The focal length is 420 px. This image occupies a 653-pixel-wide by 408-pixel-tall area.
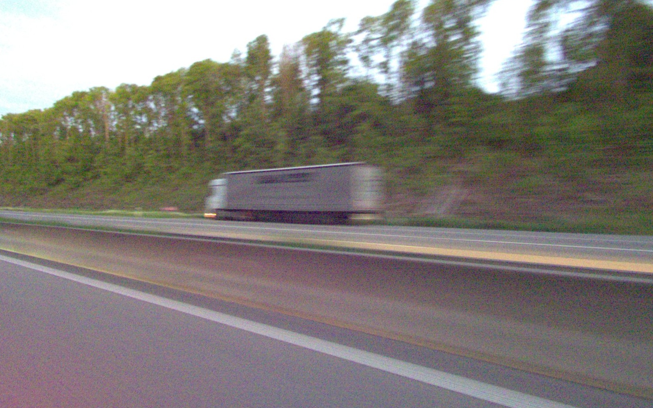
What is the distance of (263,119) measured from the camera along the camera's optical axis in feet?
212

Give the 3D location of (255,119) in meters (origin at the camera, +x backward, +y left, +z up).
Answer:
(-71.02, 12.31, 14.26)

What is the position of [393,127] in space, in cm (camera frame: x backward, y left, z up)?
(-5707, -899, 1008)

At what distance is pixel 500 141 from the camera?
4932 cm

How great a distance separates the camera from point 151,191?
7675 centimetres

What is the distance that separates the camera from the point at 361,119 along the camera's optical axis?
63.8 m

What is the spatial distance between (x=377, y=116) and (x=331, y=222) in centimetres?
3337

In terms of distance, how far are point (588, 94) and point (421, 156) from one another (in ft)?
71.8

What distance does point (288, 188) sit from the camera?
30.7m

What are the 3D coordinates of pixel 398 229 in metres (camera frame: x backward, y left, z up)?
(-25.66, -4.32, -1.47)

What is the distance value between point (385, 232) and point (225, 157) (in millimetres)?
54895

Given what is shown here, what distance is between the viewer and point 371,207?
93.1 feet

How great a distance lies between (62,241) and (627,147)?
47.7 metres

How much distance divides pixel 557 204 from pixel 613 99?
19703 mm

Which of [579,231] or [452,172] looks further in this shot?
[452,172]

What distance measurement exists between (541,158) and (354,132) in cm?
2762

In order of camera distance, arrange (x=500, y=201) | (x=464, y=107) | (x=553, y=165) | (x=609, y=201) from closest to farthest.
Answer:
1. (x=609, y=201)
2. (x=500, y=201)
3. (x=553, y=165)
4. (x=464, y=107)

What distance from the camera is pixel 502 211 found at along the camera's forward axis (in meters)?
36.2

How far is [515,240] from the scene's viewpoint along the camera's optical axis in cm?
1826

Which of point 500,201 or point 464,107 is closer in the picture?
point 500,201

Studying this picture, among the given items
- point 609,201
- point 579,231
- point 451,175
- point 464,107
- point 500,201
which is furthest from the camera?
point 464,107

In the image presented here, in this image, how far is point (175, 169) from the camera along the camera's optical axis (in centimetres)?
7700

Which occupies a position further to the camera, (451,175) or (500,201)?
(451,175)
